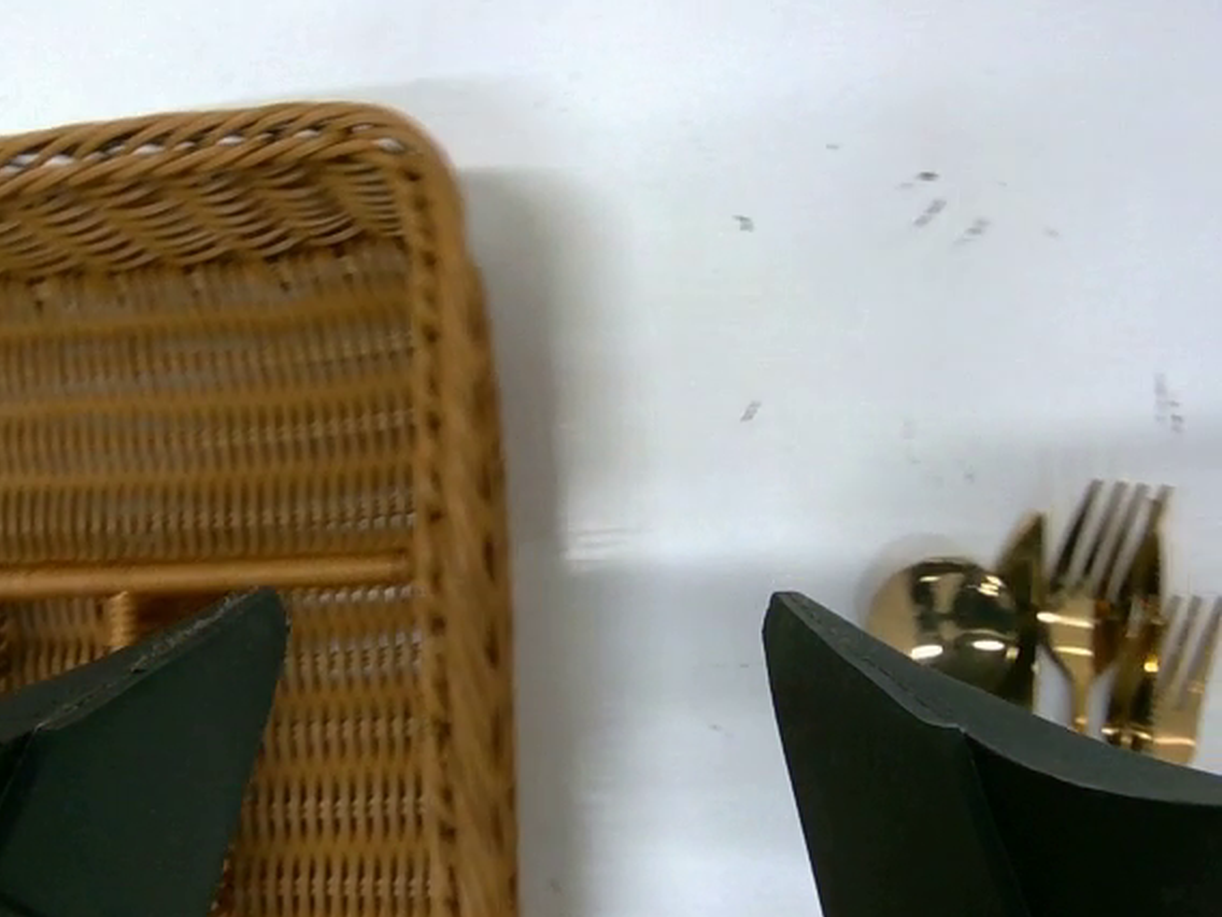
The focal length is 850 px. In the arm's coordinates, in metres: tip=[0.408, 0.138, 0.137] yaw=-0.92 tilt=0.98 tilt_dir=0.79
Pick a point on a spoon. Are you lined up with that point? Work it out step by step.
Spoon: pixel (947, 614)
Going straight down, the gripper lands at: (614, 596)
Error right in the picture ≈ 0.092 m
Error up in the picture ≈ -0.003 m
Picture right, in the arm's axes = (cos(yaw), sin(yaw)) = (cos(-0.92), sin(-0.92)) = (0.606, -0.796)
Picture up, in the arm's axes = (-sin(yaw), cos(yaw)) = (0.796, 0.606)
Move = error right × picture right + error up × picture up = 0.092 × (0.606, -0.796) + (-0.003) × (0.796, 0.606) = (0.053, -0.075) m
New position = tip + move = (0.408, 0.138) + (0.053, -0.075) = (0.461, 0.063) m
Length of the move = √(0.053² + (-0.075)²) = 0.092 m
Lined up (within 0.02 m)? 0.092 ≥ 0.02, so no
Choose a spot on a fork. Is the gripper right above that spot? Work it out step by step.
Fork: pixel (1081, 621)
Going straight down, the gripper lands at: (614, 596)
Error right in the picture ≈ 0.134 m
Error up in the picture ≈ -0.005 m
Picture right, in the arm's axes = (cos(yaw), sin(yaw)) = (cos(-0.92), sin(-0.92)) = (0.606, -0.796)
Picture up, in the arm's axes = (-sin(yaw), cos(yaw)) = (0.796, 0.606)
Move = error right × picture right + error up × picture up = 0.134 × (0.606, -0.796) + (-0.005) × (0.796, 0.606) = (0.077, -0.110) m
New position = tip + move = (0.408, 0.138) + (0.077, -0.110) = (0.485, 0.028) m
Length of the move = √(0.077² + (-0.110)²) = 0.134 m
Lined up (within 0.02 m)? 0.134 ≥ 0.02, so no
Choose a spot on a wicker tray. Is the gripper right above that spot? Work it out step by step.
Wicker tray: pixel (168, 358)
Going straight down, the gripper lands at: (614, 596)
Error right in the picture ≈ -0.152 m
Error up in the picture ≈ 0.081 m
Picture right, in the arm's axes = (cos(yaw), sin(yaw)) = (cos(-0.92), sin(-0.92)) = (0.606, -0.796)
Picture up, in the arm's axes = (-sin(yaw), cos(yaw)) = (0.796, 0.606)
Move = error right × picture right + error up × picture up = -0.152 × (0.606, -0.796) + 0.081 × (0.796, 0.606) = (-0.028, 0.170) m
New position = tip + move = (0.408, 0.138) + (-0.028, 0.170) = (0.380, 0.308) m
Length of the move = √((-0.028)² + 0.170²) = 0.172 m
Lined up (within 0.02 m)? 0.172 ≥ 0.02, so no
